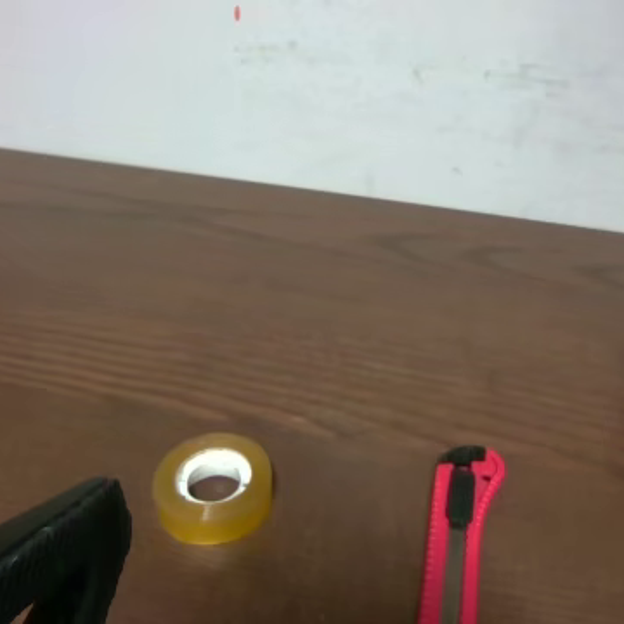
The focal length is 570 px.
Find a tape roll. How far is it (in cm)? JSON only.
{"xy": [219, 453], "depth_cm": 28.9}
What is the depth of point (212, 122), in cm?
59.1
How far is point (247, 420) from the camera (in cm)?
33.2
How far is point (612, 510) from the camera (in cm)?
30.3
